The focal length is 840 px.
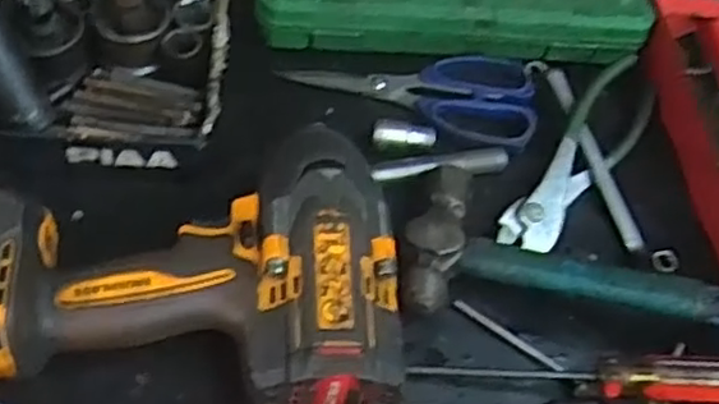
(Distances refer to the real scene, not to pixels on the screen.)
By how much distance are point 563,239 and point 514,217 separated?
0.112 feet

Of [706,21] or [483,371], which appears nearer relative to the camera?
[483,371]

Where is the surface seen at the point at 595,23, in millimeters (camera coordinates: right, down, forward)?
(168, -127, 604)

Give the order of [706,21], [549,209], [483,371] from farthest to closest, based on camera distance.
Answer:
[706,21], [549,209], [483,371]

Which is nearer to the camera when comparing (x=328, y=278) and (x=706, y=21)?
(x=328, y=278)

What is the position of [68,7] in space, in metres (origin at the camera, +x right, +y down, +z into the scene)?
(-0.194, -0.130, 0.545)

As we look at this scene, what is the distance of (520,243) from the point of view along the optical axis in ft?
1.704

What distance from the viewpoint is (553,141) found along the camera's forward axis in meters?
0.561

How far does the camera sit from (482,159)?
0.550 meters

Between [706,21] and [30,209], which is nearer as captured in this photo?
[30,209]

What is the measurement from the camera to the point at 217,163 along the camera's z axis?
536 mm

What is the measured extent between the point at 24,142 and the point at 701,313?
1.304 ft

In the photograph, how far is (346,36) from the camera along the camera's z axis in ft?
1.948

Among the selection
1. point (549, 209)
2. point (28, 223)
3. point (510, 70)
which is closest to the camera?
point (28, 223)

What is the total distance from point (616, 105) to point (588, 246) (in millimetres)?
132

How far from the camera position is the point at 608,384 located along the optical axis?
0.452 m

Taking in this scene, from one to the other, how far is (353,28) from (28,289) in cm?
29.4

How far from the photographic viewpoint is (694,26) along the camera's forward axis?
0.717 meters

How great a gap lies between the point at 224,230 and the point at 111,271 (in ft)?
0.207

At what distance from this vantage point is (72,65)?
54.0cm

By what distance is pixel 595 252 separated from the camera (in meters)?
0.532

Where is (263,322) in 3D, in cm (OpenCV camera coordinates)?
(-4.8, 6.0, 41.6)

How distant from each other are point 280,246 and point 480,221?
0.156 metres
